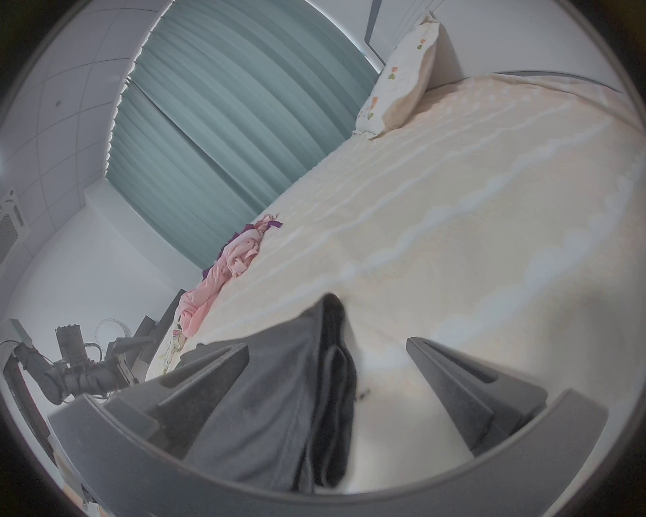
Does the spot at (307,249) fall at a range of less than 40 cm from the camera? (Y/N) Y
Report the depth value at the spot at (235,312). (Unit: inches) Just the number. 10.9
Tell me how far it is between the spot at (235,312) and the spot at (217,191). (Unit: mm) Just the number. 1827
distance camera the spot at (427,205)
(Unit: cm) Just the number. 13.1
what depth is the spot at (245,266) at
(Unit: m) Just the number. 0.422
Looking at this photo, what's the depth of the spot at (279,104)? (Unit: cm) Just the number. 107.2
